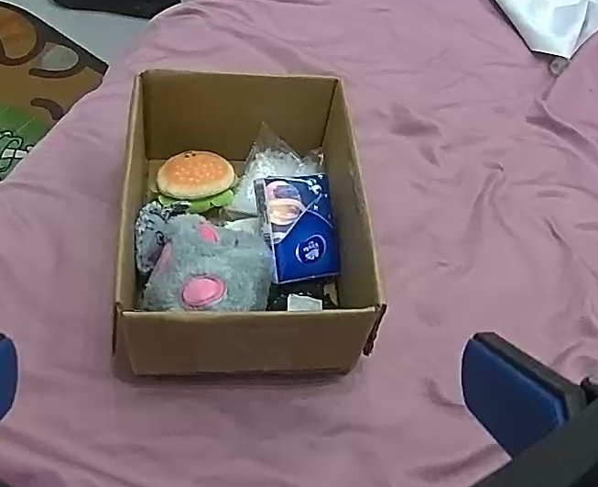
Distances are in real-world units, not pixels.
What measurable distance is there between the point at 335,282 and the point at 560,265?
19.3 cm

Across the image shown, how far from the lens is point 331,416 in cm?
44.2

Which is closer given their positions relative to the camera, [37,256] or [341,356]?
[341,356]

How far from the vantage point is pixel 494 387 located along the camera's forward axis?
0.414 feet

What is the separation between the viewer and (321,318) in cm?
37.8

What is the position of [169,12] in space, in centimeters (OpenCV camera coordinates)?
(-13.0, -23.3, 65.5)

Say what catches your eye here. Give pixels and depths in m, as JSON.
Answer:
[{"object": "burger plush", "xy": [195, 177], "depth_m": 0.490}, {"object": "grey plush", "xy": [203, 274], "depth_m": 0.390}, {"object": "bedsheet", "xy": [570, 204], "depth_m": 0.570}, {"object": "cardboard box", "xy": [244, 338], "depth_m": 0.391}]

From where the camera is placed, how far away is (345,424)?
1.437 ft

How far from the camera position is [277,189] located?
1.508 feet

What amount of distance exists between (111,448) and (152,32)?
409mm

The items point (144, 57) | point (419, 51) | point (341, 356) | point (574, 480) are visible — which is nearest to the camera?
point (574, 480)

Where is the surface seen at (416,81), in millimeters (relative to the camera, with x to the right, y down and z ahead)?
(115, -155, 640)

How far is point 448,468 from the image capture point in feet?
1.369

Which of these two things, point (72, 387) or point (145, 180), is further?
point (145, 180)

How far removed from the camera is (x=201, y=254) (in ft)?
1.299

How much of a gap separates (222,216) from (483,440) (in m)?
0.245

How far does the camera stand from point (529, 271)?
523mm

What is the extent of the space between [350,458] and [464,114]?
347 mm
